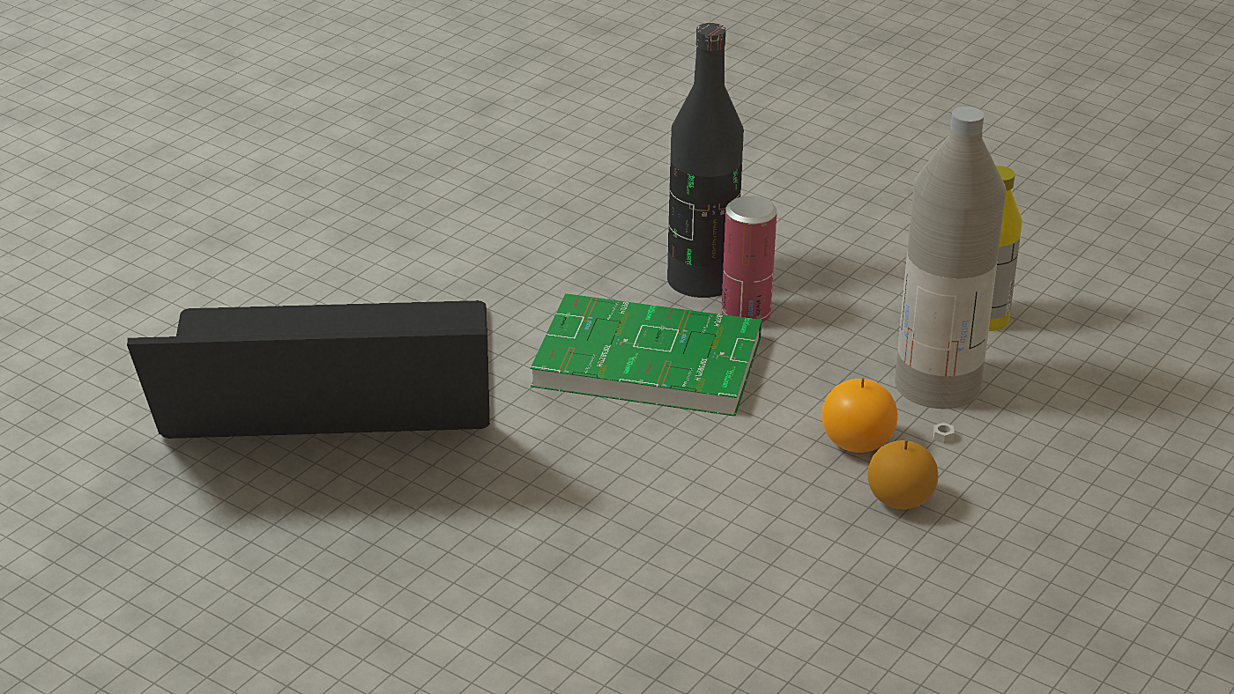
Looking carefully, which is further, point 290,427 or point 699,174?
point 699,174

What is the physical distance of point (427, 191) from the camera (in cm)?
256.2

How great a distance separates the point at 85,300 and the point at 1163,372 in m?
1.139

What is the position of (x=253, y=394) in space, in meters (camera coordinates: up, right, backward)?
(-0.045, -0.343, -2.079)

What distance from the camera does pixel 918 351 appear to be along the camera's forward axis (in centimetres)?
218.6

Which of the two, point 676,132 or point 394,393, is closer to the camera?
point 394,393

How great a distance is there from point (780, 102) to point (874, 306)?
473 millimetres

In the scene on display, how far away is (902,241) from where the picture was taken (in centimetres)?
247.9

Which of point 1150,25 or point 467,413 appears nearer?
point 467,413

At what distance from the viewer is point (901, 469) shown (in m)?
2.040

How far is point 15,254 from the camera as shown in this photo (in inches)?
96.03

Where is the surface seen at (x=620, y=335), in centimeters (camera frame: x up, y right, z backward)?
(1.1, 0.4, -227.4)

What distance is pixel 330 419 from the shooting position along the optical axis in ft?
7.023

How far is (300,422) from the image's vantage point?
214.3 cm

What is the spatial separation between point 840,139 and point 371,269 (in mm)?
622

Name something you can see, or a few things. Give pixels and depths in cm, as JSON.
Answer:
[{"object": "bottle", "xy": [950, 269], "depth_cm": 212.0}, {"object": "can", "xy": [748, 258], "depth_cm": 228.1}]

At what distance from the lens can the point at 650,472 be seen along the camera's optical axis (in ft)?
6.957

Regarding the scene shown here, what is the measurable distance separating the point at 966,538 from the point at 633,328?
439mm
